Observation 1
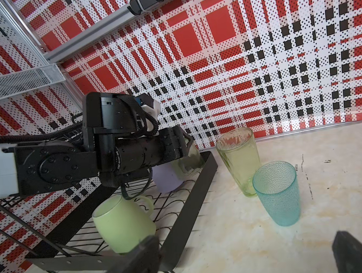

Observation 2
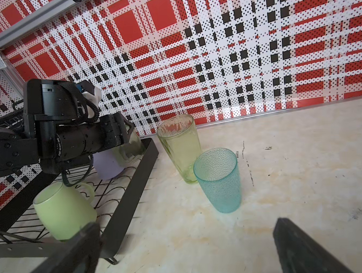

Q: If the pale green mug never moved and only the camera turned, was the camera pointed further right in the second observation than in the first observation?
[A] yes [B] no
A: A
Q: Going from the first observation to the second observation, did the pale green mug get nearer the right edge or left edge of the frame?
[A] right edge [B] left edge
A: B
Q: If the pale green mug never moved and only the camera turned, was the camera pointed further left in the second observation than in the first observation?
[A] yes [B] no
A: B
